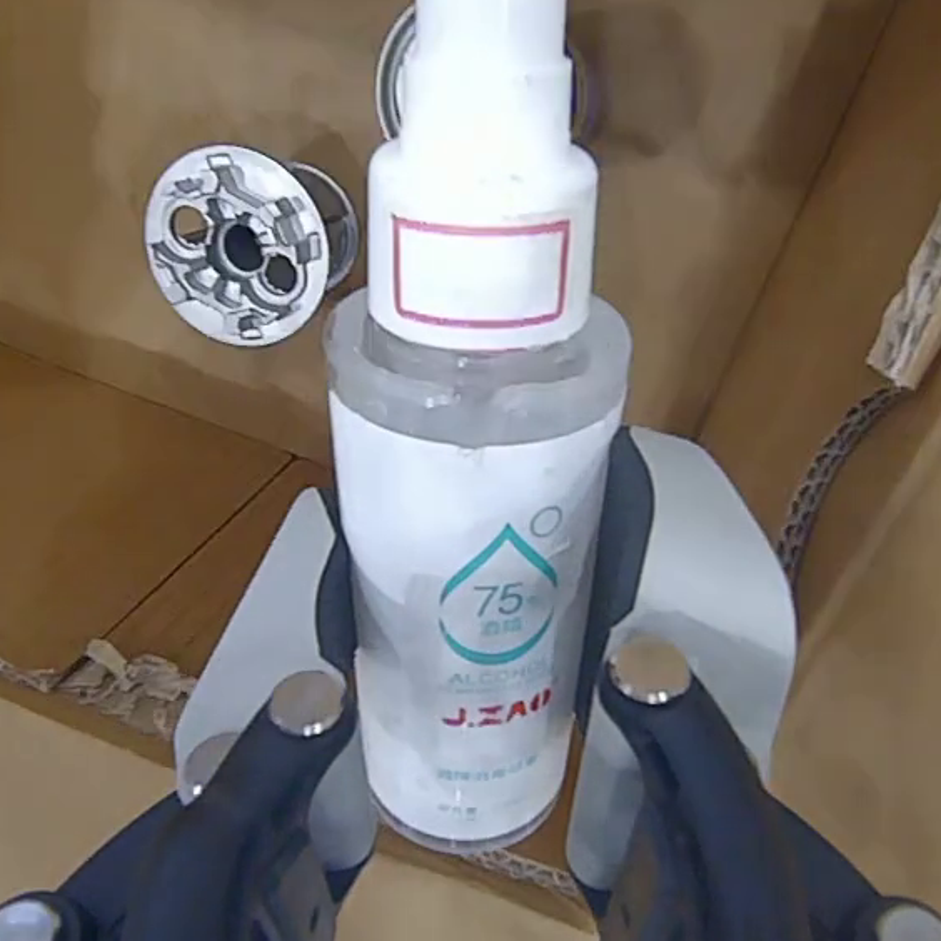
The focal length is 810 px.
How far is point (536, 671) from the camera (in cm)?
11.3
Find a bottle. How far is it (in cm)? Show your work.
Pixel: (479, 371)
Edge pixels: (329, 365), (628, 365)
Size in pixels = 628 - 329 = 299 px
Real size ~ 3.6 cm
Distance from the camera = focal length * real size / size in pixels = 810 * 3.6 / 299 = 9.8 cm
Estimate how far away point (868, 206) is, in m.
0.191
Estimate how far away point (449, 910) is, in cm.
19.4
